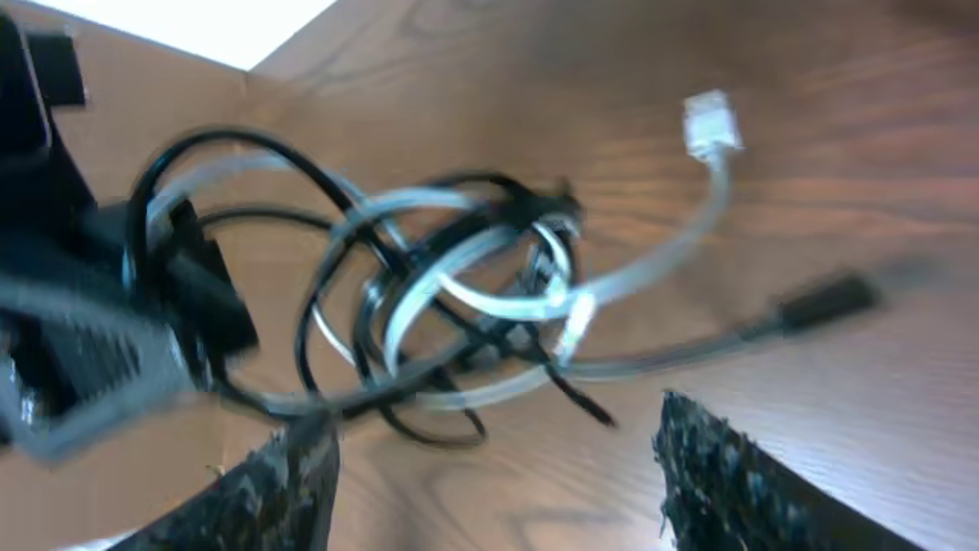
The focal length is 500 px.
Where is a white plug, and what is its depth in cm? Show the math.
Location: (712, 132)
Opposite edges: (700, 95), (717, 154)
Size in the image = √((717 − 700)² + (154 − 95)²) = 61 px
Physical size ≈ 3.9 cm
Depth = focal length × physical size / size in the image = 500 × 3.9 / 61 = 32.0 cm
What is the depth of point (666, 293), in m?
0.31
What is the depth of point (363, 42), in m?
0.60
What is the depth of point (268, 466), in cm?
7.2
